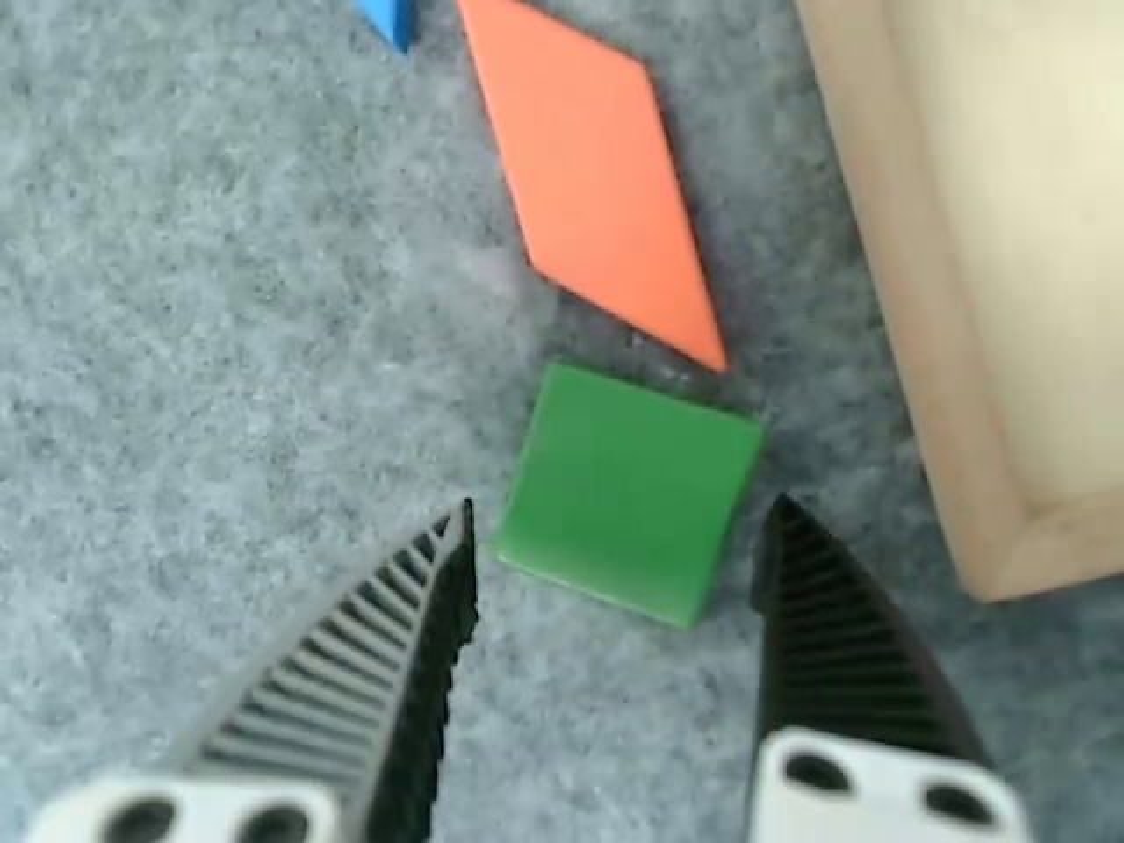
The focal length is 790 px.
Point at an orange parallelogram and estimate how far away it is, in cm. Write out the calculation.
Location: (592, 167)
Edges: (516, 206), (673, 163)
Size in pixels = sqrt((673 - 516)^2 + (206 - 163)^2) = 163 px
Real size ≈ 2.5 cm
Depth = focal length * real size / size in pixels = 790 * 2.5 / 163 = 12.1 cm
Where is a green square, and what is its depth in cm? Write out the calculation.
Location: (633, 494)
Edges: (518, 461), (729, 528)
Size in pixels = sqrt((729 - 518)^2 + (528 - 461)^2) = 221 px
Real size ≈ 3.5 cm
Depth = focal length * real size / size in pixels = 790 * 3.5 / 221 = 12.5 cm
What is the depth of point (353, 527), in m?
0.146
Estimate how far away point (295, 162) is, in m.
0.140
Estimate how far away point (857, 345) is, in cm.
12.8
